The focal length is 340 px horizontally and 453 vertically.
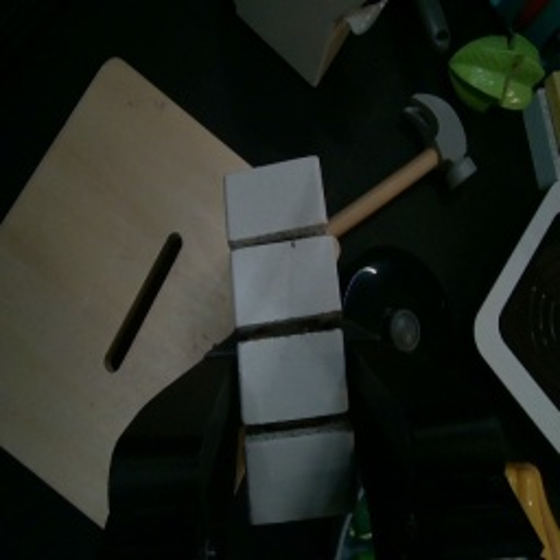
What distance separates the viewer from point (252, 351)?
10.9 centimetres

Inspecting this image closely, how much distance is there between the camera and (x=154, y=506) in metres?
0.069

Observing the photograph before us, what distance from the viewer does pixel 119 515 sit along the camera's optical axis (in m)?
0.069

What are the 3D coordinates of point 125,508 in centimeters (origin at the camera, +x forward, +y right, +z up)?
(6.8, -3.1, -3.4)

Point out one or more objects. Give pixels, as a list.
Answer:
- white sushi roll (285, 285)
- toy hammer (438, 143)

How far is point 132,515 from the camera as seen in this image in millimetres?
69

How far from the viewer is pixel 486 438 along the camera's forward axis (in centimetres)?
7.3

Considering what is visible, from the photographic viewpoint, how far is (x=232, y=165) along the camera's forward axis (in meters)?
0.199

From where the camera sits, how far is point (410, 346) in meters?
0.257

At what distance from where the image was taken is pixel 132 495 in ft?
0.225

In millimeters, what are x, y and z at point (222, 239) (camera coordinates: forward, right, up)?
(194, -33, 18)
